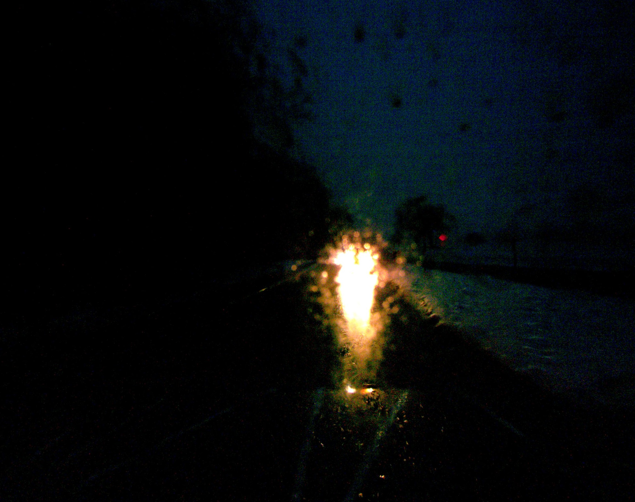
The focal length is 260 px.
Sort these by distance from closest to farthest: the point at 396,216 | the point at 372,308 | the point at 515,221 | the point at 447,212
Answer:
the point at 372,308 < the point at 515,221 < the point at 447,212 < the point at 396,216

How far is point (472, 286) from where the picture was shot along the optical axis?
8.88m

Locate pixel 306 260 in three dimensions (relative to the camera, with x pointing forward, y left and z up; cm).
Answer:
(3785, 152, -136)

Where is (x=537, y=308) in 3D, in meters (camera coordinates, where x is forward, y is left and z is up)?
(5.63, -4.86, -1.27)

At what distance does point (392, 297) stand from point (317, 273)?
1001cm

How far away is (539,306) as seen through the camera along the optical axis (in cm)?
564

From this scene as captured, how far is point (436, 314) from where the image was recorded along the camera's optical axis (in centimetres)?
589

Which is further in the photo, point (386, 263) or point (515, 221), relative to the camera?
point (386, 263)

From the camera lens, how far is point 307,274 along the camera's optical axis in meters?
18.0

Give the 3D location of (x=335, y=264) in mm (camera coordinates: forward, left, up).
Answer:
(27501, -1938, -1410)

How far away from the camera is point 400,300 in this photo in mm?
8379

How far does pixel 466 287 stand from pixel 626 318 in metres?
4.25

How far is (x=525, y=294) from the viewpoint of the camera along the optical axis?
7.13m

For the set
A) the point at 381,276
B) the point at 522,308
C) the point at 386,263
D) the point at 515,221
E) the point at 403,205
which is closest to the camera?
the point at 522,308

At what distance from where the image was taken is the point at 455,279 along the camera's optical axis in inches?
429

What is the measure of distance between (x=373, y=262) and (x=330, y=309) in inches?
824

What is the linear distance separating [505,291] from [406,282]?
152 inches

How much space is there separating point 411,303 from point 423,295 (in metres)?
0.75

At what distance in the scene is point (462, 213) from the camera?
82.2 ft

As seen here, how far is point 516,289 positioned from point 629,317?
142 inches

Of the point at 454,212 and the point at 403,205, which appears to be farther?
the point at 403,205

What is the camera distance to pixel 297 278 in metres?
15.7

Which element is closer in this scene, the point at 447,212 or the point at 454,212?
the point at 454,212
